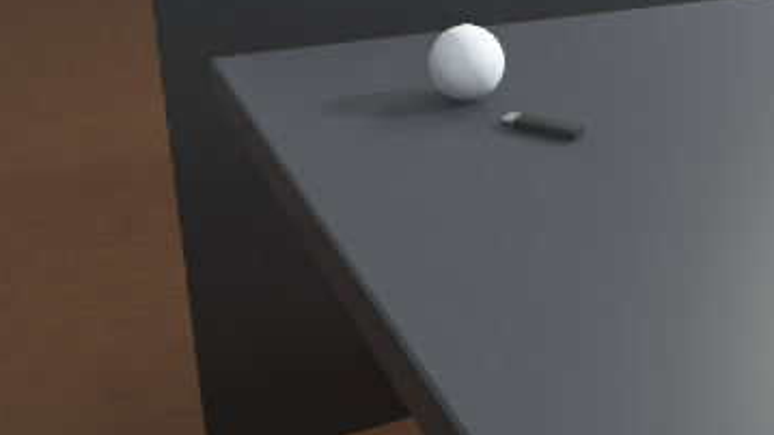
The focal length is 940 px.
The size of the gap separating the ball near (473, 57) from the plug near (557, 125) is 1.2 in.
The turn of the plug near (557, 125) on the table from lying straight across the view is 34°.
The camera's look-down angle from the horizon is 27°.
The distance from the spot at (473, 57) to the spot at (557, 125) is 3.0 in.
